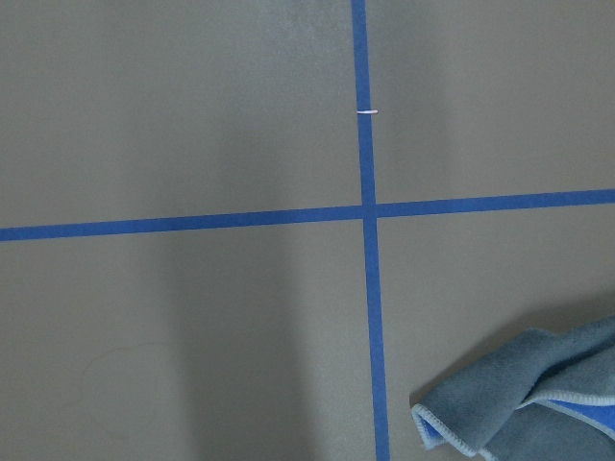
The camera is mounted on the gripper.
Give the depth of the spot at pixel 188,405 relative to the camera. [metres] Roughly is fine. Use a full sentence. The camera is separated from the spot at pixel 188,405 by 0.34 m.
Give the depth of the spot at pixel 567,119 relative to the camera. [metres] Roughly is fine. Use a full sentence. The camera is separated from the spot at pixel 567,119 by 0.31 m.
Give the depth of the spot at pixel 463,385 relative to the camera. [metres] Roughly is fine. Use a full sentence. The camera is separated from the spot at pixel 463,385 by 0.31 m.
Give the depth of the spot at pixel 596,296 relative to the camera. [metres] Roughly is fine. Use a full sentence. The camera is separated from the spot at pixel 596,296 by 0.32 m.
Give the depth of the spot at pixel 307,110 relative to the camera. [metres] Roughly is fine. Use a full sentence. The camera is separated from the spot at pixel 307,110 by 0.33 m.
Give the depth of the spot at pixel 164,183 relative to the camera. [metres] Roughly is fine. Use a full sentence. The camera is separated from the spot at pixel 164,183 by 0.34 m.
